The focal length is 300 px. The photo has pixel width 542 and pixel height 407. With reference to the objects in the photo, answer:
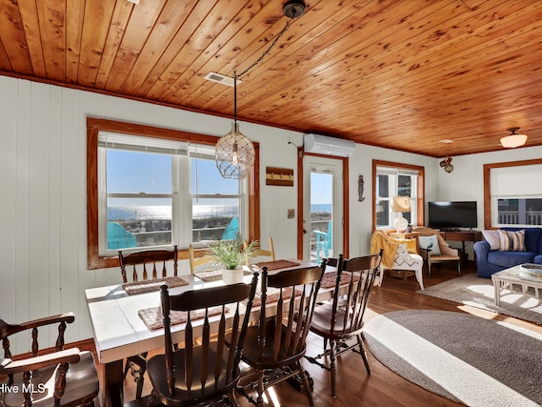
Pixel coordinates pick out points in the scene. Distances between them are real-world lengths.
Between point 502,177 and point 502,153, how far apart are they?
47 centimetres

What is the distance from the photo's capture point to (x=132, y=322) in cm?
159

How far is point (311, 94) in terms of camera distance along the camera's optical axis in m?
3.05

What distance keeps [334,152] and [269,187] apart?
1.32 meters

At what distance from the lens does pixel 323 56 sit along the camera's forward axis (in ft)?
7.40

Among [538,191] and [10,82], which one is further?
[538,191]

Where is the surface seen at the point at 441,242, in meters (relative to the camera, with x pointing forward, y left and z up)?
(5.70, -3.14, -0.72)

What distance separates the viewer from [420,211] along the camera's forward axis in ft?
21.8

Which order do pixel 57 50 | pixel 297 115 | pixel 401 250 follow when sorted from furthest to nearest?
pixel 401 250
pixel 297 115
pixel 57 50

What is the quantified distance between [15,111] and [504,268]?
6709mm

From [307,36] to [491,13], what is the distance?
1041mm

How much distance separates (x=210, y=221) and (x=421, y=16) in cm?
279

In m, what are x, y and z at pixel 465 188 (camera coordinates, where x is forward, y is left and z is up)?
(6.62, -4.15, 0.33)

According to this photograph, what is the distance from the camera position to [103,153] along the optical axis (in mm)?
2946

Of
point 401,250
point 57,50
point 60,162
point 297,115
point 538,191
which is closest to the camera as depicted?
point 57,50

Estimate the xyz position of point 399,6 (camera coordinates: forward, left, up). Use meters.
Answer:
(1.68, -0.70, 1.08)

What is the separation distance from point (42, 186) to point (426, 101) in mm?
3815

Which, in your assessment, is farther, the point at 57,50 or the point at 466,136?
the point at 466,136

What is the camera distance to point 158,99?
317cm

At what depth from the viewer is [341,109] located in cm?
352

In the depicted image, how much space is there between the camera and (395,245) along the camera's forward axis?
4.89 metres

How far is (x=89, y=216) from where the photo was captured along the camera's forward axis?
2.79 meters

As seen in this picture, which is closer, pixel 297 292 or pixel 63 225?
pixel 297 292
